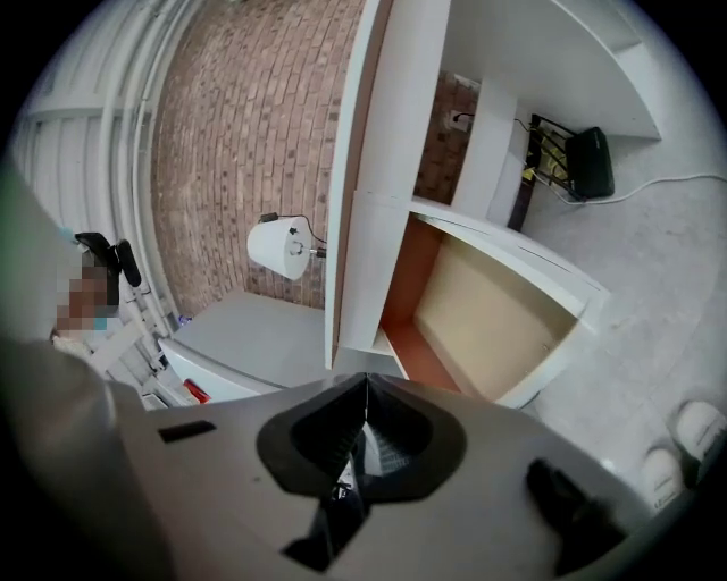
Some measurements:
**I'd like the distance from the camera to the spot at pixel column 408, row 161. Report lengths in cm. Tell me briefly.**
Close to 19.0 cm.

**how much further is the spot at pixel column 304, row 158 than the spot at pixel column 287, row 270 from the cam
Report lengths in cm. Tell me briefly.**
The gap is 9.9 cm.

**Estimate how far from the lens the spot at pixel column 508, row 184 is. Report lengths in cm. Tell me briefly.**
Depth: 57.5 cm.

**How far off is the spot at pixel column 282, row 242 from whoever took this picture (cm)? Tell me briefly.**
Estimated at 46.6 cm.

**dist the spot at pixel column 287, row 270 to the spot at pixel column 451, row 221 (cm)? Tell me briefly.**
roughly 52.5 cm

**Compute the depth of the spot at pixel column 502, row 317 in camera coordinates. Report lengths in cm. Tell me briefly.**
Its depth is about 22.6 cm.

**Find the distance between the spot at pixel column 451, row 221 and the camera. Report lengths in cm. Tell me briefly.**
About 21.5 cm.

